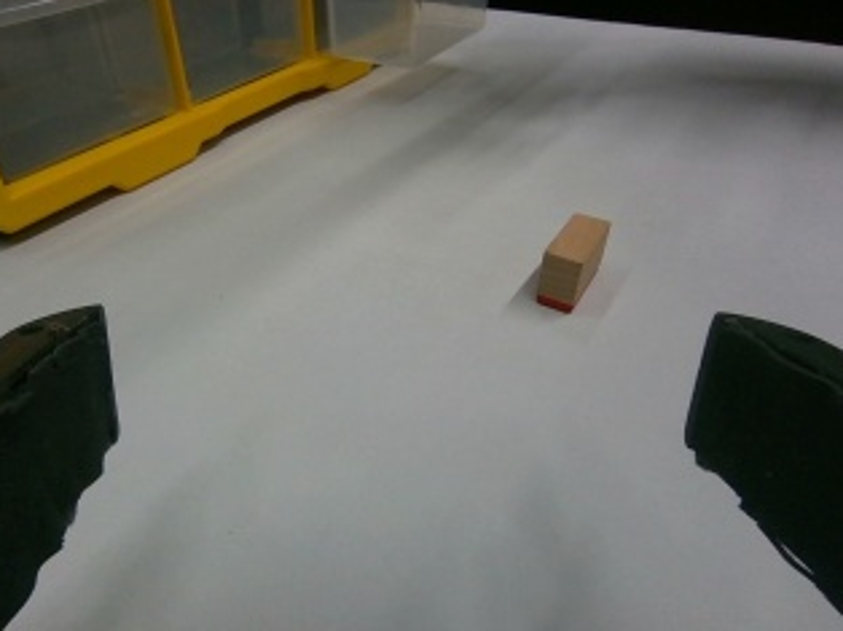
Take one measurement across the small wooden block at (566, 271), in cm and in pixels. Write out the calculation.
Physical size ≈ 4.0 cm
Endpoints: (555, 308), (585, 216)
Size in pixels = √((585 − 555)² + (308 − 216)²) = 97 px
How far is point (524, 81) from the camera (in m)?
0.440
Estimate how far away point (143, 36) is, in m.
0.311
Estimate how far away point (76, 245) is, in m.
0.282
